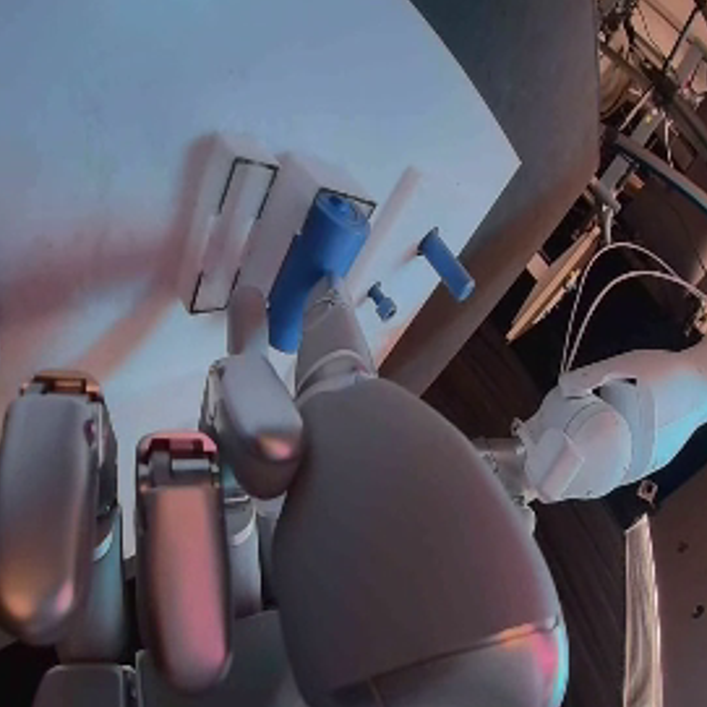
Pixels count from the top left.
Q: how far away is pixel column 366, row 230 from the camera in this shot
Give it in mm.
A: 143 millimetres
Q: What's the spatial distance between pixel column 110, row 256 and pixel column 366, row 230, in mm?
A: 97 millimetres
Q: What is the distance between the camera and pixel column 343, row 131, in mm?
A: 137 millimetres
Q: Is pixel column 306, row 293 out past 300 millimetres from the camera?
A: no
